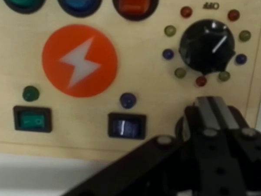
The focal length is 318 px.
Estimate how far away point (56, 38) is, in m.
0.163
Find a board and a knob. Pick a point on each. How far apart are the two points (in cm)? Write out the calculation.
Board: at (143, 57), depth ≈ 16.2 cm
Knob: at (207, 46), depth ≈ 15.0 cm
Gap across the image ≈ 3.1 cm
Depth gap = 16.2 - 15.0 = 1.2 cm
Straight-line distance = sqrt(gap across the image^2 + depth gap^2) = sqrt(3.1^2 + 1.2^2) = 3.3 cm
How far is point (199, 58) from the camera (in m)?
0.153
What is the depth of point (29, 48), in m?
0.167
